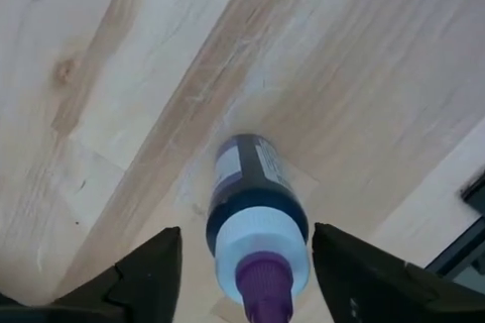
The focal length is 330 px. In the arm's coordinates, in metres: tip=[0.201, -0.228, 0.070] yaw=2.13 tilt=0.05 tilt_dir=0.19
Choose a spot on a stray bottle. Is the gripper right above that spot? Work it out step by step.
Stray bottle: pixel (254, 213)
Where the gripper would land: (244, 233)
Error right in the image ≈ 0.003 m
Error up in the image ≈ 0.006 m
Image right, in the arm's axes = (cos(yaw), sin(yaw)) = (cos(2.13), sin(2.13)) = (-0.531, 0.848)
Image up, in the arm's axes = (-sin(yaw), cos(yaw)) = (-0.848, -0.531)
Move = error right × image right + error up × image up = 0.003 × (-0.531, 0.848) + 0.006 × (-0.848, -0.531) = (-0.007, -0.001) m
New position = tip + move = (0.201, -0.228) + (-0.007, -0.001) = (0.194, -0.229) m
Distance to move = √((-0.007)² + (-0.001)²) = 0.007 m
Lined up (within 0.02 m)? 0.007 < 0.02, so yes
